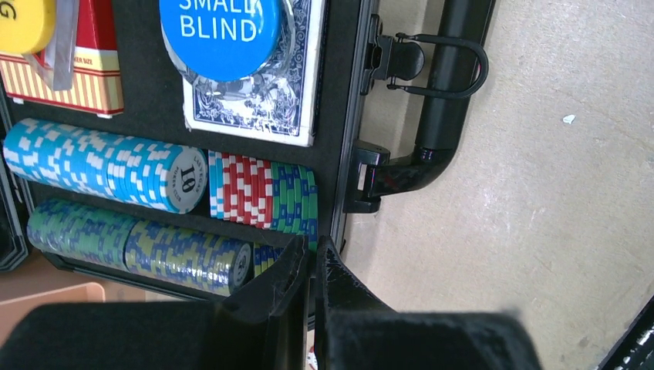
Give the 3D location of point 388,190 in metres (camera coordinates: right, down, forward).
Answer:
(0.030, 0.001, 0.179)

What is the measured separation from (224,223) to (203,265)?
2.6 centimetres

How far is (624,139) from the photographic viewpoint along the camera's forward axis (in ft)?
0.599

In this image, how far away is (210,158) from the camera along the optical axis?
0.172 m

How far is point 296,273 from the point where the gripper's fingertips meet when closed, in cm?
5.1

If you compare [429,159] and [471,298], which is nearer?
[429,159]

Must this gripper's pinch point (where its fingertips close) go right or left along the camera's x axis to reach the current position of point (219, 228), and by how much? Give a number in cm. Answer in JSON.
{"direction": "left", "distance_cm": 5.8}

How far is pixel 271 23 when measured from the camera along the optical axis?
12.5 cm

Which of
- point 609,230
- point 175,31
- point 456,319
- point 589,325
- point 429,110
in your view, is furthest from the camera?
point 589,325

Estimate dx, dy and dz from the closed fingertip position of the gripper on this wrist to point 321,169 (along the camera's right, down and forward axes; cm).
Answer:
(0.3, -3.4, 1.8)

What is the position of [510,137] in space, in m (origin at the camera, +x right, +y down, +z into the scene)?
(0.105, -0.030, 0.194)

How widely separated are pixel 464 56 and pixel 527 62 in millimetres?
45

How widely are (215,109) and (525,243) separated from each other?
205mm

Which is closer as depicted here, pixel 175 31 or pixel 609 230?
pixel 175 31

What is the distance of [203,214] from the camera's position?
0.632ft

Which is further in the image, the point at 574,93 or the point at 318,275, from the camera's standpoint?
the point at 574,93

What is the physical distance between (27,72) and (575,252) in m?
0.334

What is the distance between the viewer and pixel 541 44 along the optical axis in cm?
17.4

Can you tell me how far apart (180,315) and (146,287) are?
225mm

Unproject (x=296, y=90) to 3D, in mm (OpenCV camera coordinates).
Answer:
(-16, -44, 149)

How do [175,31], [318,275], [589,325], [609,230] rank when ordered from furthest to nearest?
[589,325], [609,230], [175,31], [318,275]

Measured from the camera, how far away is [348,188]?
6.67 inches

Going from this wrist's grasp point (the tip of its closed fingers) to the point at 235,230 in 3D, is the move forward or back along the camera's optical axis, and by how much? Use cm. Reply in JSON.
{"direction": "forward", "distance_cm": 4.3}

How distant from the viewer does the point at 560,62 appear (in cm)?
17.5

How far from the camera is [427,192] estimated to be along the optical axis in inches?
8.48

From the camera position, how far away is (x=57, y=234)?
0.200 metres

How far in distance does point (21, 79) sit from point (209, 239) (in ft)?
0.422
